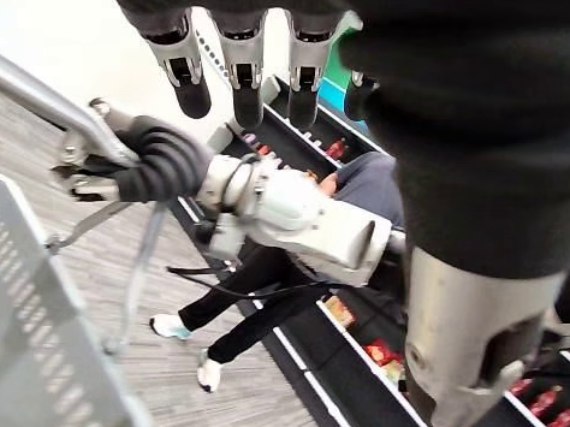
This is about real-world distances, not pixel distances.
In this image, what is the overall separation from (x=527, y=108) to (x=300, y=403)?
6.612 feet

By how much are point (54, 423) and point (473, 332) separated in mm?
219

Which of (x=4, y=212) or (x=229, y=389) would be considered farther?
(x=229, y=389)

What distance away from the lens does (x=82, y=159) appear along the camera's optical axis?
189 millimetres

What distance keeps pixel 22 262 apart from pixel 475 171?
11.15 inches

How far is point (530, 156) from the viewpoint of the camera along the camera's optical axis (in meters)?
0.060

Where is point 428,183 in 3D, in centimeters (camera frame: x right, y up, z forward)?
(2.8, 0.6, 7.1)

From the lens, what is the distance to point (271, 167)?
0.763 ft

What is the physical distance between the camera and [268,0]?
6.7 cm

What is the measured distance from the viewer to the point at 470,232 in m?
0.074

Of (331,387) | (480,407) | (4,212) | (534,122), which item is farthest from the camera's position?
(331,387)

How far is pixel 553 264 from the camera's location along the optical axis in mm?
76

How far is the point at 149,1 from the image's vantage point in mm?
68

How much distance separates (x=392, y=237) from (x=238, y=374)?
1.557m

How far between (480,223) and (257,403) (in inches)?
67.62

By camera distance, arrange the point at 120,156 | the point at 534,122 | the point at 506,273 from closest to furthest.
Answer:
the point at 534,122 → the point at 506,273 → the point at 120,156

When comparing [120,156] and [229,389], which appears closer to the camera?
[120,156]

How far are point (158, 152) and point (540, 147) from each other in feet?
0.575

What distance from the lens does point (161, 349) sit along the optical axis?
140.0 centimetres

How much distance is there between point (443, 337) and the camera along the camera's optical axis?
107 millimetres

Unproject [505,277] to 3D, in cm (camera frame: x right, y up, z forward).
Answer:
(4.9, -1.4, 8.1)

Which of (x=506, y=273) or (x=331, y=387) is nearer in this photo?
(x=506, y=273)

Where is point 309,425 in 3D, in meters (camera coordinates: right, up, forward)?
(0.118, -1.006, 1.736)
